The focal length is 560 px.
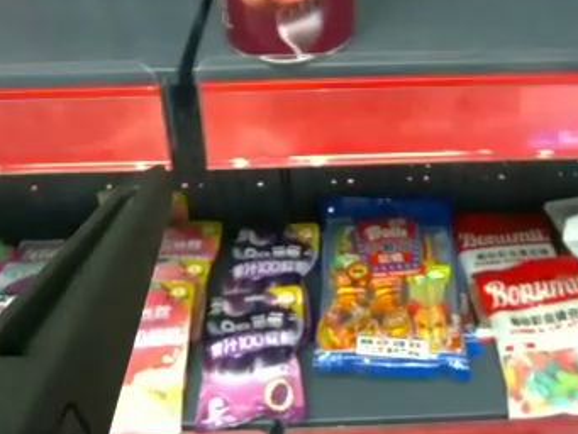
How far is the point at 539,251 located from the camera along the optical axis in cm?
64.1

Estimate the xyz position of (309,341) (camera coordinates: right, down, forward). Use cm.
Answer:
(2.2, 13.7, 61.1)

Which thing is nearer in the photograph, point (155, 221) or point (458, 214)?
point (155, 221)

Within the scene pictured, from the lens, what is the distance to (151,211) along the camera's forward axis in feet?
0.387

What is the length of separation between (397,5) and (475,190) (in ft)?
1.504

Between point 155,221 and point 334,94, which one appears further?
point 334,94

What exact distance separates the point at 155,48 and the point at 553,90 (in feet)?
0.627

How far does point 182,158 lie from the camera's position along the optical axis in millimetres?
278

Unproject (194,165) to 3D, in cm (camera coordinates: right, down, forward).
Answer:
(-4.6, -2.5, 27.9)

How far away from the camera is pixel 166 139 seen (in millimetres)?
275

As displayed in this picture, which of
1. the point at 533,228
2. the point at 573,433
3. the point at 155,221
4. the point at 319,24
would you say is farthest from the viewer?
the point at 533,228

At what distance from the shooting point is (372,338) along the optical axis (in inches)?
22.64

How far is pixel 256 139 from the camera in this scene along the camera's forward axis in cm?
26.5

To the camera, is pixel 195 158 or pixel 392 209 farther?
pixel 392 209

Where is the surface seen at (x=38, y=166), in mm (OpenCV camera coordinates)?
(-122, -24, 285)

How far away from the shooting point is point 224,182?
0.713m

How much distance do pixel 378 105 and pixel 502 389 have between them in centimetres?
41.7

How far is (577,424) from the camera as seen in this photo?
20.99 inches

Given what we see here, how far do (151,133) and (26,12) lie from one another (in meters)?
0.112

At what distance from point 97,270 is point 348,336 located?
1.656ft

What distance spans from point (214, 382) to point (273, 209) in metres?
0.237

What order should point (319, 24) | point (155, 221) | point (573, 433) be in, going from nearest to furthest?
point (155, 221) < point (319, 24) < point (573, 433)

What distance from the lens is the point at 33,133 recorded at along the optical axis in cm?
27.9
